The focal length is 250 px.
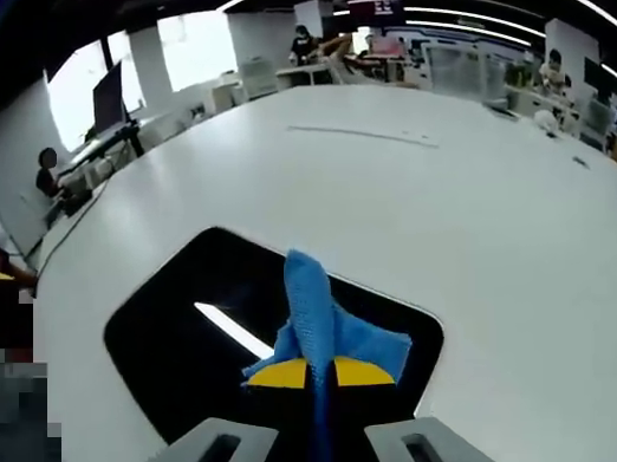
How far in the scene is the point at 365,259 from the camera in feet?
0.610

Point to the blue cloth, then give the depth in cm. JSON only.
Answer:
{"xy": [317, 319], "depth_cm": 11.5}

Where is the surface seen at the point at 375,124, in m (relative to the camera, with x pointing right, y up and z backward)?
(0.127, 0.206, -0.438)

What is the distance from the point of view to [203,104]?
4411mm

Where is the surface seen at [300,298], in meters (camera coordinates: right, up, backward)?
(-0.004, -0.035, -0.125)

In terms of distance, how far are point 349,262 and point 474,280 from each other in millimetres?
98

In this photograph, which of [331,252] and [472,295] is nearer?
[472,295]

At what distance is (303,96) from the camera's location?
80.2 cm

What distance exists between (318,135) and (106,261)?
1.267ft

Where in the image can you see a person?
(45, 177)

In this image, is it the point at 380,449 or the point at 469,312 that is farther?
the point at 469,312

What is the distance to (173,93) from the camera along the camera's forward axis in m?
3.935

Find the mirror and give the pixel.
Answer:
(210, 325)

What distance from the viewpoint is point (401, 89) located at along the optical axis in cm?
80.0

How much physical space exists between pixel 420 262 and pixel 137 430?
239mm

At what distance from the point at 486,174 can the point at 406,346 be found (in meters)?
0.277

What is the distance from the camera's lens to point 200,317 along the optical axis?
0.519 ft

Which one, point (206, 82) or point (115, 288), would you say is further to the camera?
point (206, 82)

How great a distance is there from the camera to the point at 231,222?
0.251 metres

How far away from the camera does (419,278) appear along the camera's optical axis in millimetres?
164
